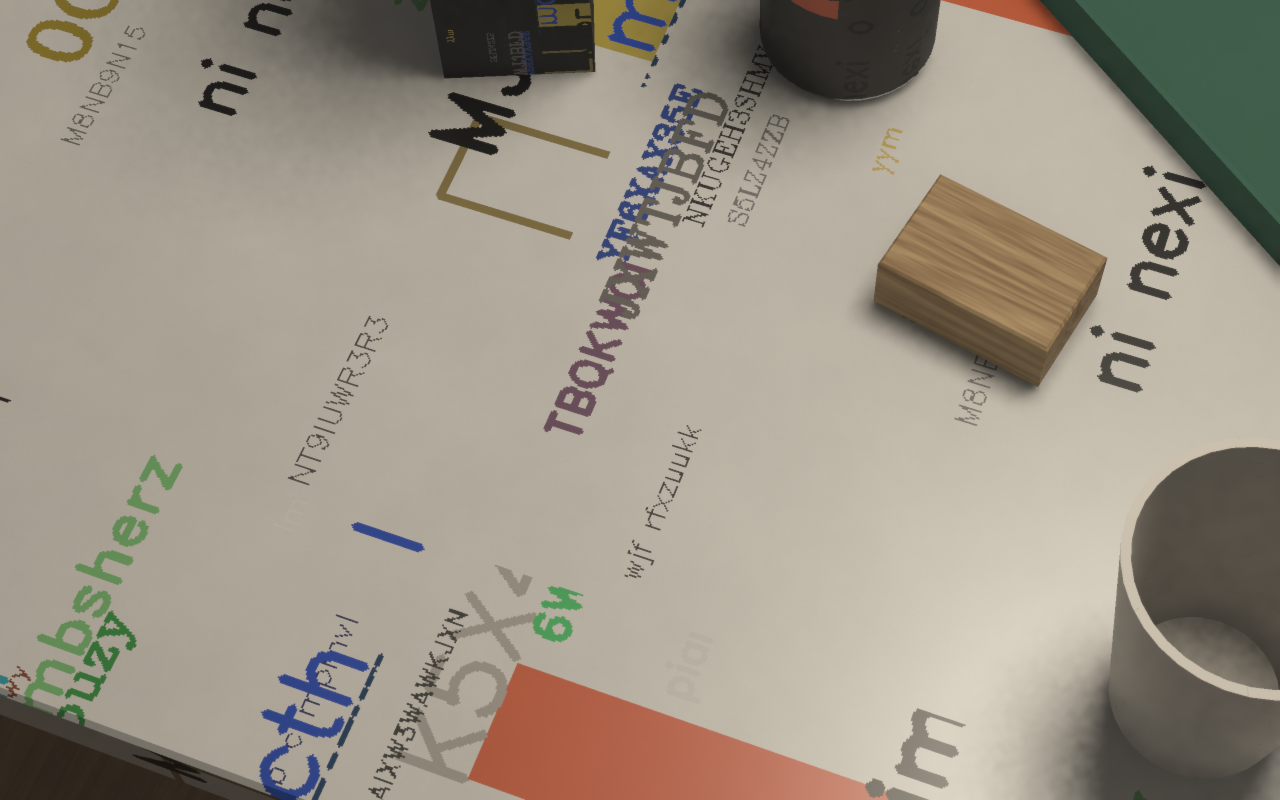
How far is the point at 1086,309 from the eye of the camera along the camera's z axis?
0.78 metres

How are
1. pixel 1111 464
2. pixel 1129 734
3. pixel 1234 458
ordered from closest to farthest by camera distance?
pixel 1234 458, pixel 1129 734, pixel 1111 464

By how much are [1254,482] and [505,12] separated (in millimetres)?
319

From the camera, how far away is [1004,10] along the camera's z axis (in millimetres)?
850

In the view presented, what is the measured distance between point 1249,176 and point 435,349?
0.981 ft

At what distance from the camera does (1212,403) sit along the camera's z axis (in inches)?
30.22

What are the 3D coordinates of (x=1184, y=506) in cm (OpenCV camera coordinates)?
(16.2, 3.2, 66.6)

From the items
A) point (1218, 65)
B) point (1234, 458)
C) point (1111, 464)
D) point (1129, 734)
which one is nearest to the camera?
point (1234, 458)

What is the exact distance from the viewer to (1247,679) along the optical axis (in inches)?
28.18

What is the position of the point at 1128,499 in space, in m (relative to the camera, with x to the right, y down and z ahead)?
(0.164, 0.033, 0.752)

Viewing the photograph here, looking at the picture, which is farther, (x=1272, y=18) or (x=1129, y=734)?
(x=1272, y=18)

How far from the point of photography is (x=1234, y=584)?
0.71m

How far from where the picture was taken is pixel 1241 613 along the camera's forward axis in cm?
71.7

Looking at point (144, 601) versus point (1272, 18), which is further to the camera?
point (1272, 18)

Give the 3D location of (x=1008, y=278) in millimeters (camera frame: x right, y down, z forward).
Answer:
(126, -41, 763)

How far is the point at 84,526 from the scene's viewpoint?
0.76m

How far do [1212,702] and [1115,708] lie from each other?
8.4 cm

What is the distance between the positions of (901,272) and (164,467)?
0.858 ft

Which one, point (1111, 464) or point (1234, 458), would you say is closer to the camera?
point (1234, 458)

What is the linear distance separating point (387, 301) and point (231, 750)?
0.564 ft

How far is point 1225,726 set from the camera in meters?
0.64

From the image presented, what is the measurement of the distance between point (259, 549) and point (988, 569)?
0.24 meters

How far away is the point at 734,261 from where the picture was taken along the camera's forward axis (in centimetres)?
80.1
